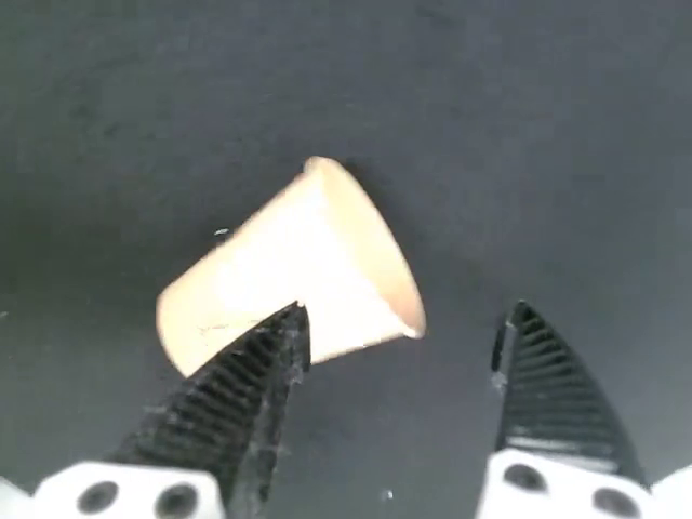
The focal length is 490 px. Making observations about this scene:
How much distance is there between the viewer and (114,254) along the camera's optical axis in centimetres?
22.0

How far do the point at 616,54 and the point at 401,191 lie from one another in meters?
0.11

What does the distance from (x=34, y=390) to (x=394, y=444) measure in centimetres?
20.6

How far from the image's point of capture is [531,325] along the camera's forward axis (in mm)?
113

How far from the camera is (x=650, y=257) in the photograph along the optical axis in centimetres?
26.6

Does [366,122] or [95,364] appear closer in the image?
[366,122]

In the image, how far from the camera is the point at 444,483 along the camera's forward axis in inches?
13.34

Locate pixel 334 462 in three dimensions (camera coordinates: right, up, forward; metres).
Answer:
(-0.003, -0.133, 0.311)

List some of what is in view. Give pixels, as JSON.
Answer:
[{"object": "loose paper cup", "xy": [291, 269]}]

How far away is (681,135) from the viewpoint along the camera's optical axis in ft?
0.76

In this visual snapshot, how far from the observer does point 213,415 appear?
0.09m

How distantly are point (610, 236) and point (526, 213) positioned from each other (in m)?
0.05

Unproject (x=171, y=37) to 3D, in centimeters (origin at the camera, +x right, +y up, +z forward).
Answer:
(-6.2, 7.9, 18.1)

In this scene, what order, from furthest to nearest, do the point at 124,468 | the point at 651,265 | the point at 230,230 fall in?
1. the point at 651,265
2. the point at 230,230
3. the point at 124,468

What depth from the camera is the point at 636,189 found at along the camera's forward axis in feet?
0.80

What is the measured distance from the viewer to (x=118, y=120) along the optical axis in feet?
0.63

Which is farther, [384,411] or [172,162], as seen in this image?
[384,411]

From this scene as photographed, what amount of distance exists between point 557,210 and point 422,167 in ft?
0.25
